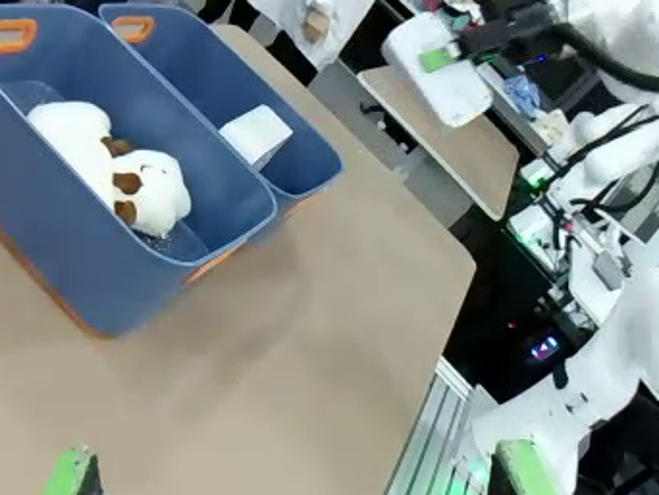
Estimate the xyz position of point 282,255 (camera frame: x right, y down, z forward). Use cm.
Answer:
(-5.0, 0.8, 74.3)

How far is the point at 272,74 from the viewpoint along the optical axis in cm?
109.3

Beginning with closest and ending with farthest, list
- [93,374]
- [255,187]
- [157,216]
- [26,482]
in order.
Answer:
1. [26,482]
2. [93,374]
3. [157,216]
4. [255,187]

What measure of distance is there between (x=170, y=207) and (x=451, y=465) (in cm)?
61.3

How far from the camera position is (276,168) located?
80.9 centimetres

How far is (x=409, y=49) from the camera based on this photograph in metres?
0.778

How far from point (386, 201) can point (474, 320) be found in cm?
123.9

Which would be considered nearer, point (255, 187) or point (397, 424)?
point (255, 187)

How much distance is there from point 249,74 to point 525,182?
191.4 centimetres

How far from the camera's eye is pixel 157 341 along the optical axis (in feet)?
1.704

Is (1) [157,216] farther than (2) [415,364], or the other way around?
(2) [415,364]

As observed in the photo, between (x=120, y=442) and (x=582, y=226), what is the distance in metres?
2.286

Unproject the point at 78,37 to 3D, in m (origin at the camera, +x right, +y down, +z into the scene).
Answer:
(-0.235, -0.201, 0.612)

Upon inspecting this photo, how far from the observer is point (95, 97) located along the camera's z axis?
63.1 centimetres

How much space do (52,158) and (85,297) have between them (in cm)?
9.9

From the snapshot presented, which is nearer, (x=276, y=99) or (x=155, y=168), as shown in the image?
(x=155, y=168)

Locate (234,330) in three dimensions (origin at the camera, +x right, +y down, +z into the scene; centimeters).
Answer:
(-8.2, 7.1, 59.4)

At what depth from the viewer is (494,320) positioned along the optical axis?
7.078 feet

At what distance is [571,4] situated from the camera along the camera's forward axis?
2.535ft

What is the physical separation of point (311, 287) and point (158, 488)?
343 mm

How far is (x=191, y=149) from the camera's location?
614mm

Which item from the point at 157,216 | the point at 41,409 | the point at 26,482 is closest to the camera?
the point at 26,482

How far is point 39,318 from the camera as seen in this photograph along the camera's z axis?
0.450m
